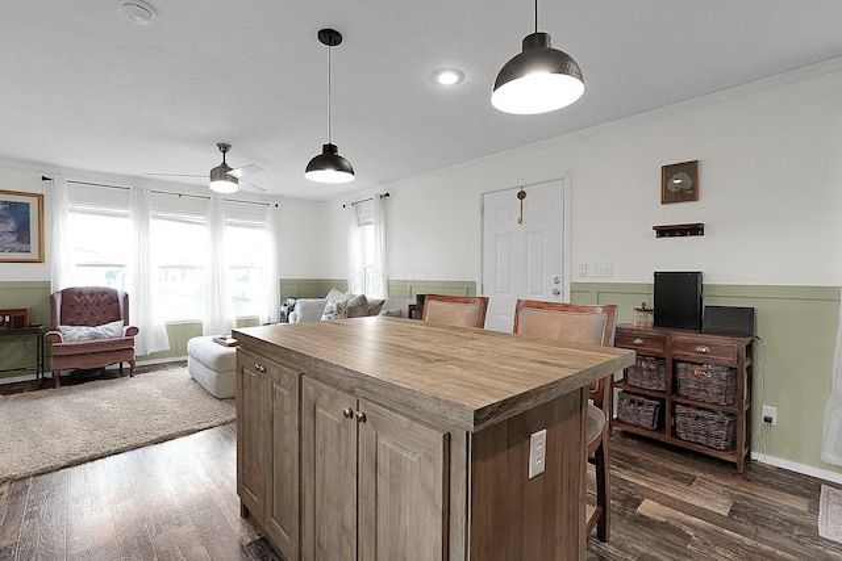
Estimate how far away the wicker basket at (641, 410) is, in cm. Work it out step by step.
Edge pixels: (616, 406), (660, 417)
Actual size ≈ 32.4 cm
Size in the image = sqrt((660 - 616)^2 + (417 - 406)^2) = 45 px
Focal length ≈ 410 px
Depth = focal length * actual size / size in the image = 410 * 32.4 / 45 = 295.2 cm
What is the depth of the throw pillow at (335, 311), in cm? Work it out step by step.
Edge pixels: (321, 316), (347, 316)
Actual size ≈ 32.5 cm
Size in the image = 347 - 321 = 26 px
Depth = focal length * actual size / size in the image = 410 * 32.5 / 26 = 512.5 cm
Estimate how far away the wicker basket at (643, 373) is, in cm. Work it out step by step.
Edge pixels: (625, 373), (666, 373)
Actual size ≈ 28.7 cm
Size in the image = 666 - 625 = 41 px
Depth = focal length * actual size / size in the image = 410 * 28.7 / 41 = 287.0 cm
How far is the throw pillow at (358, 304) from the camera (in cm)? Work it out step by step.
Edge pixels: (356, 294), (356, 317)
Actual size ≈ 28.1 cm
Size in the image = 317 - 294 = 23 px
Depth = focal length * actual size / size in the image = 410 * 28.1 / 23 = 500.9 cm
